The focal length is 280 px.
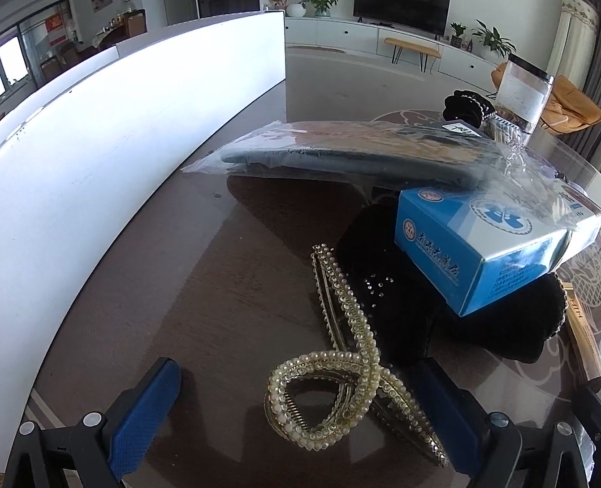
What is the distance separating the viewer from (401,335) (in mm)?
101

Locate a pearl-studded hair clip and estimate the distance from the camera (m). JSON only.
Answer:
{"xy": [337, 369], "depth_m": 0.092}

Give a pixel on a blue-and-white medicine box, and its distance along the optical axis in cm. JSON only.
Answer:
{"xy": [472, 244], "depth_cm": 6.1}

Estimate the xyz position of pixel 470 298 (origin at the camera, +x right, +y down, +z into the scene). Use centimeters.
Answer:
(4.5, 1.3, 6.1)

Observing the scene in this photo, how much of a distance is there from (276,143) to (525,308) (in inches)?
5.67

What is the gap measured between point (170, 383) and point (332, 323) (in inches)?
2.85

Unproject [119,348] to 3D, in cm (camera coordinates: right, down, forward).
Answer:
(-9.1, 4.9, 10.9)

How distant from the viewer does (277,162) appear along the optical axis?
135mm

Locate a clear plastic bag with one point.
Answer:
(346, 154)

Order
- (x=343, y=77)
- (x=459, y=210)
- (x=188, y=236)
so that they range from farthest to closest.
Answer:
(x=343, y=77) → (x=188, y=236) → (x=459, y=210)

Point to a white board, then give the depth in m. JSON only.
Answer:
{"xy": [91, 162], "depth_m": 0.117}

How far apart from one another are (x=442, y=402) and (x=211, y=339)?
9.9cm

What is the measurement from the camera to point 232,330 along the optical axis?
0.388ft

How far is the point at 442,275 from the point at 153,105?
18.3 centimetres

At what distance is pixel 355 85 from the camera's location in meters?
0.314

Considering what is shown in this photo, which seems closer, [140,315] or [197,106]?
[140,315]

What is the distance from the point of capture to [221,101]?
21.5 centimetres

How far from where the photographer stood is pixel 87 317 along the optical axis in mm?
118

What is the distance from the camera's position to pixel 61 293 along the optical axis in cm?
11.3

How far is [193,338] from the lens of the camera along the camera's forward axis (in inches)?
4.52

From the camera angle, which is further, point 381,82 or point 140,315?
point 381,82

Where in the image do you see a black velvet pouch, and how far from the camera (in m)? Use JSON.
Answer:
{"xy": [395, 310], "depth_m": 0.102}
